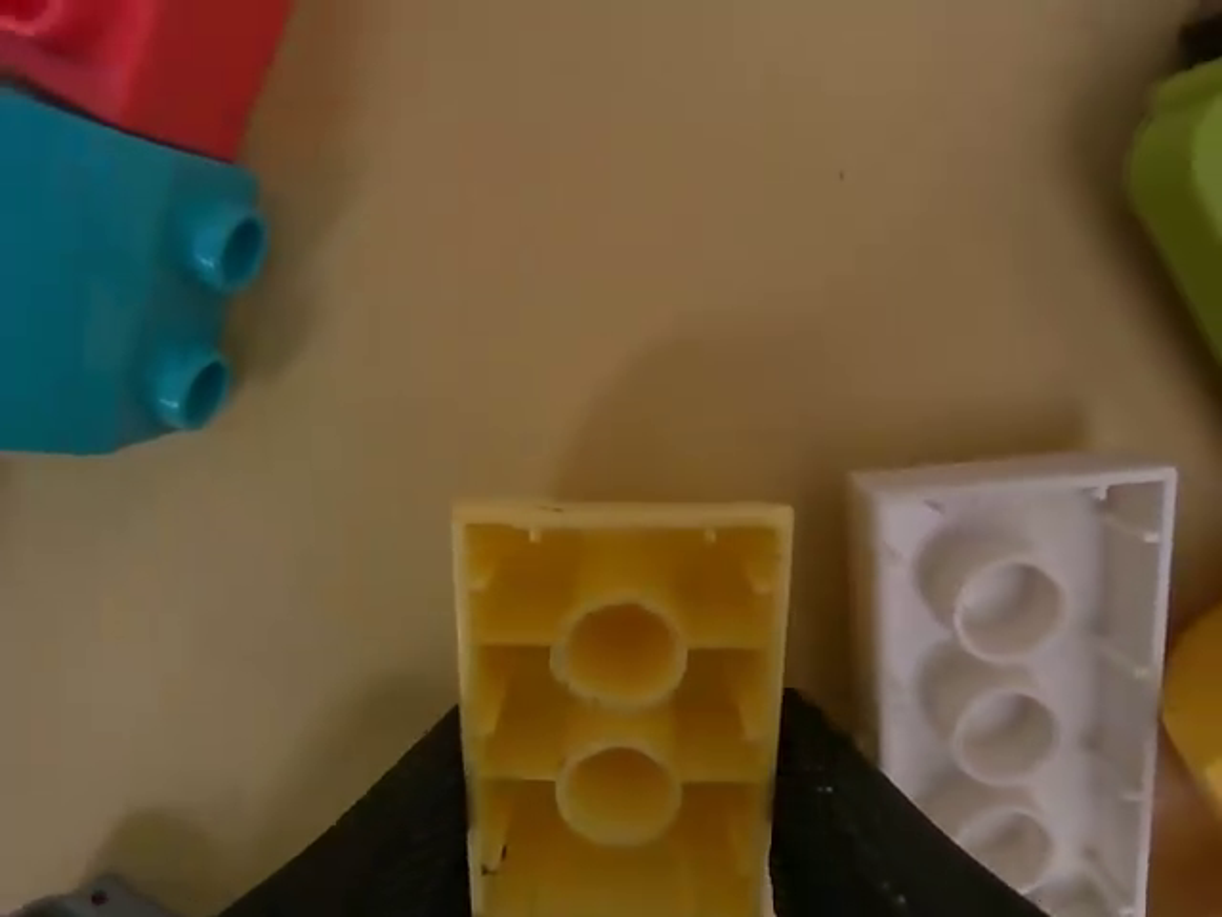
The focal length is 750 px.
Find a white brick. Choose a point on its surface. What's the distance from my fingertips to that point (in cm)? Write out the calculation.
Where the fingertips would meet: pixel (631, 736), depth ≈ 9.5 cm
White brick: pixel (1014, 688), depth ≈ 8.4 cm
Ahead = object depth - fingertip depth = 8.4 - 9.5 = -1.1 cm
Right of the fingertips ≈ 4.4 cm
Down from the fingertips ≈ -0.9 cm
Distance = √(ahead² + right² + down²) = √((-1.1)² + 4.4² + (-0.9)²) = 4.6 cm
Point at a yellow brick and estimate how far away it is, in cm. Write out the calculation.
Position in the image: (619, 715)
Edge pixels: (459, 708), (778, 708)
Size in pixels = 778 - 459 = 319 px
True size ≈ 3.3 cm
Distance = focal length · true size / size in pixels = 750 · 3.3 / 319 = 7.8 cm
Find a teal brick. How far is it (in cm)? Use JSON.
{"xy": [113, 277], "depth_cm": 7.1}
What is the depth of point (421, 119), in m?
0.084
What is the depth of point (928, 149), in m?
0.083
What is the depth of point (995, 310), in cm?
8.7
